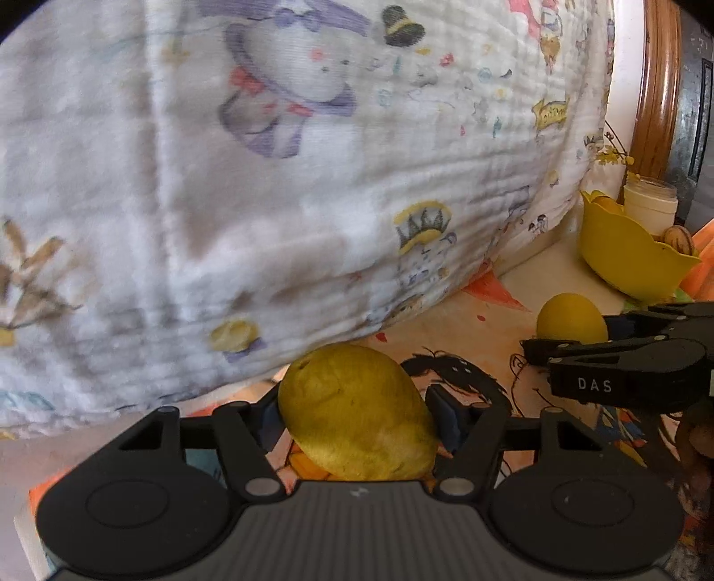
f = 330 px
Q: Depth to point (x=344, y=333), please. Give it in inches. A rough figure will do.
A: 5in
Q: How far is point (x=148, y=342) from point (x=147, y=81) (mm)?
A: 65mm
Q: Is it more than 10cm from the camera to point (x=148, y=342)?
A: No
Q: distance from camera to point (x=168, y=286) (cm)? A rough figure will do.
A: 7cm
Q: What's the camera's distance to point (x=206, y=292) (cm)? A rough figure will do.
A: 8cm
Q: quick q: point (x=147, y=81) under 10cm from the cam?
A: Yes
